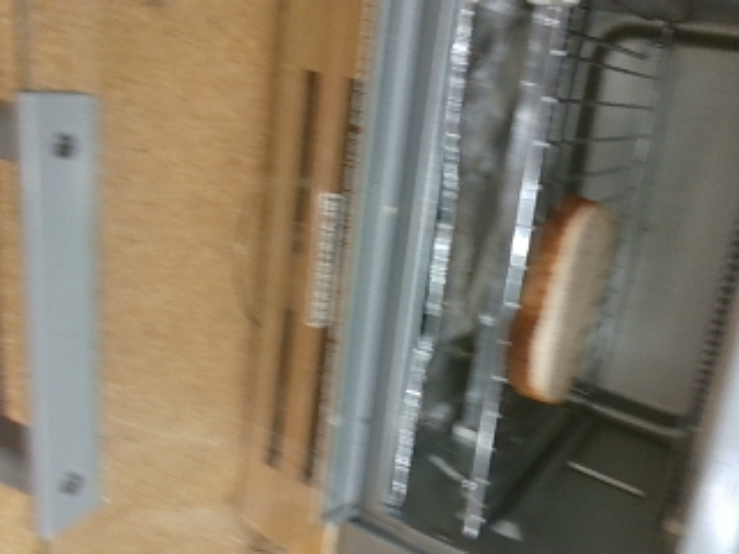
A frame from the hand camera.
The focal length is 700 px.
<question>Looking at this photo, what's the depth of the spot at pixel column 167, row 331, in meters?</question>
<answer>0.327m</answer>
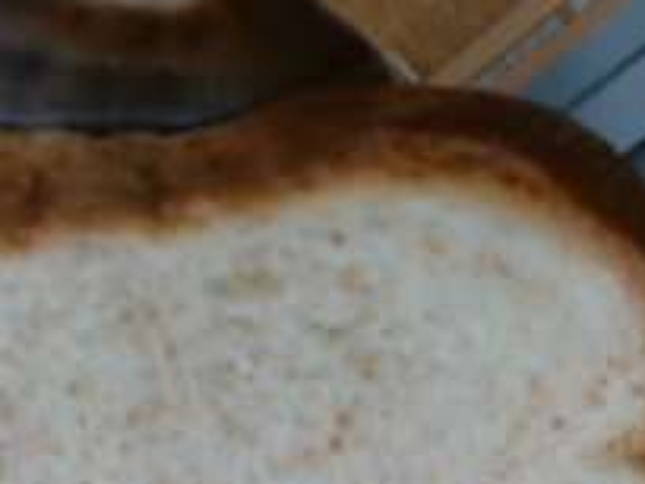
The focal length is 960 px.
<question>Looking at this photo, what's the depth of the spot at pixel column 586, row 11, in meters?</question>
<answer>0.174m</answer>
